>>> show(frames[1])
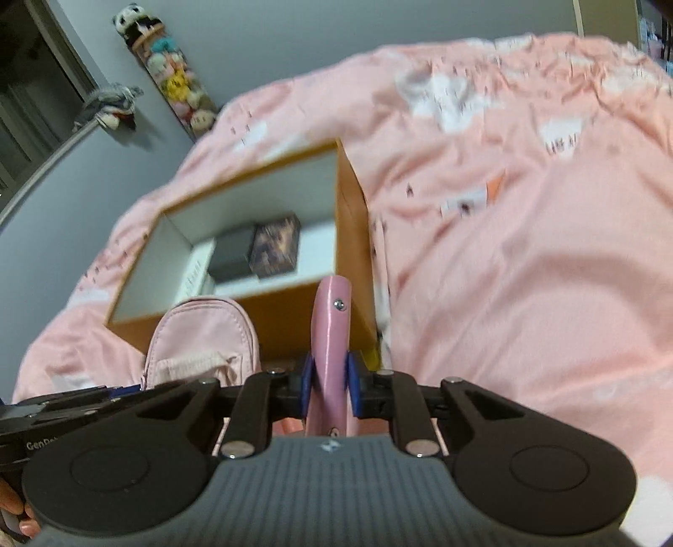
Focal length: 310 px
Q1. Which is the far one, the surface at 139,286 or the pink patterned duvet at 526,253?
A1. the surface at 139,286

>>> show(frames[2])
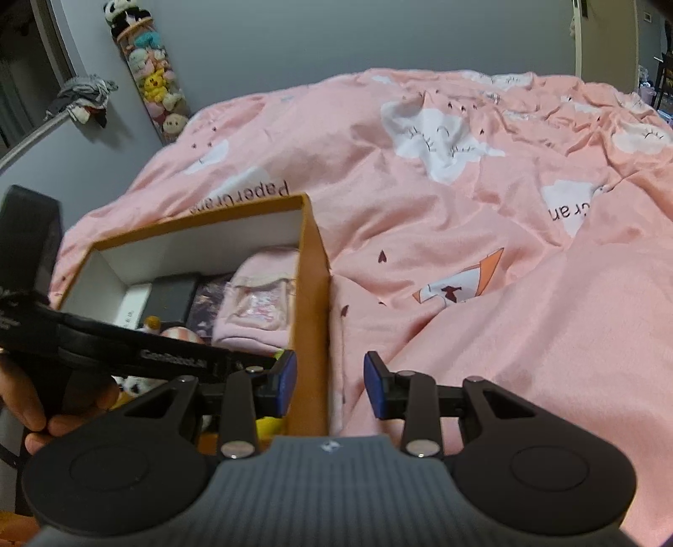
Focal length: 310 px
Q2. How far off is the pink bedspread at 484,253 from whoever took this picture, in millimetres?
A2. 292 mm or so.

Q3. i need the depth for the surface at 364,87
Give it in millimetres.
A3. About 513 mm.

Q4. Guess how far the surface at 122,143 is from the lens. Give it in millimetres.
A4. 1457 mm.

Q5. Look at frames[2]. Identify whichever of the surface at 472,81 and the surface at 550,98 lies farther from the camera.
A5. The surface at 472,81 is deeper.

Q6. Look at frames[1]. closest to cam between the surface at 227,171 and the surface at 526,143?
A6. The surface at 526,143 is closer to the camera.

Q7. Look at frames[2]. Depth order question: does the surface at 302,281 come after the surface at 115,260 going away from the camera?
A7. Nope

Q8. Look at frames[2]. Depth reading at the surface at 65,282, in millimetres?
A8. Depth: 443 mm.

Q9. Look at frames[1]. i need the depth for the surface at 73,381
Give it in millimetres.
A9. The surface at 73,381 sits about 332 mm away.

